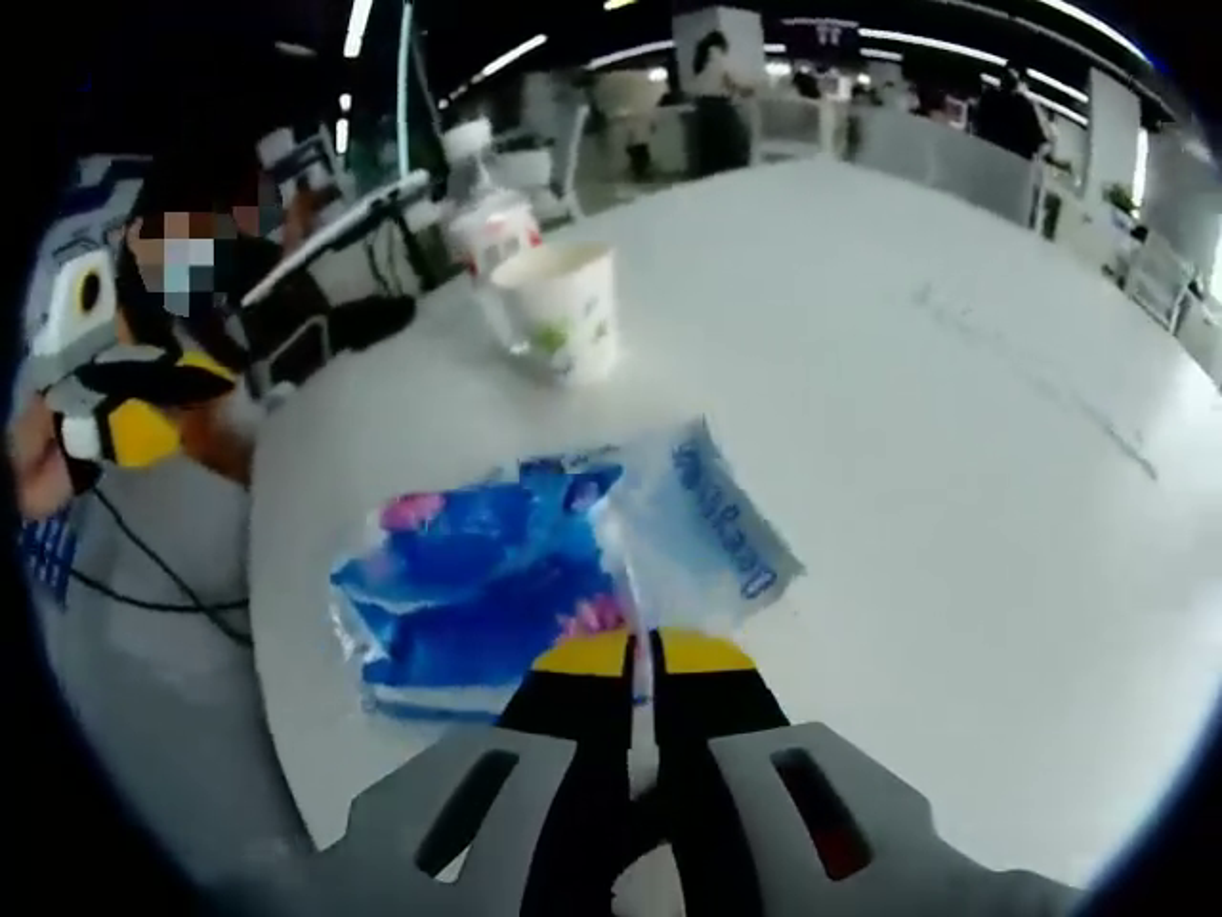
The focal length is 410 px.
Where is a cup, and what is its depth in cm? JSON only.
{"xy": [554, 287], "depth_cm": 19.5}
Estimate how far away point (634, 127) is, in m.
3.084
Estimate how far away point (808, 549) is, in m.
0.158
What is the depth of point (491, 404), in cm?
26.0
